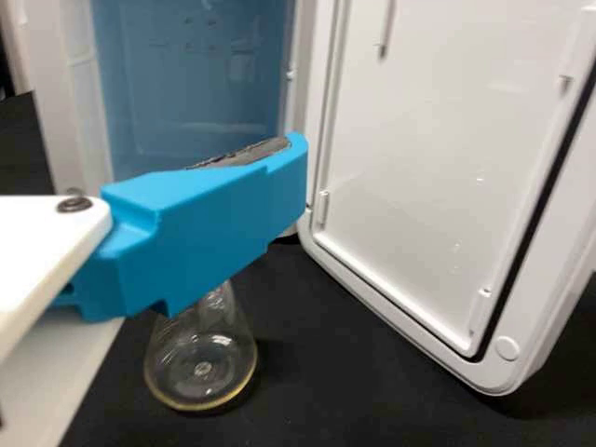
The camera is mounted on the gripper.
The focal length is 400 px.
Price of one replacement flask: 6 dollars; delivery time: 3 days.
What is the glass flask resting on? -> The flask is resting on a black surface.
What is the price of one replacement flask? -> 6 dollars
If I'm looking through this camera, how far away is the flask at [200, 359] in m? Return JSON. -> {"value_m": 0.310}
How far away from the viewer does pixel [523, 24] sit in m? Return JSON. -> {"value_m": 0.228}
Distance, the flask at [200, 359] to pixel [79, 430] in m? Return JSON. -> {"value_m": 0.088}
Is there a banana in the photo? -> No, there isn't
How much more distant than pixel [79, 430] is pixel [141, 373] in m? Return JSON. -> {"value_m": 0.042}
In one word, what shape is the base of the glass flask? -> Round
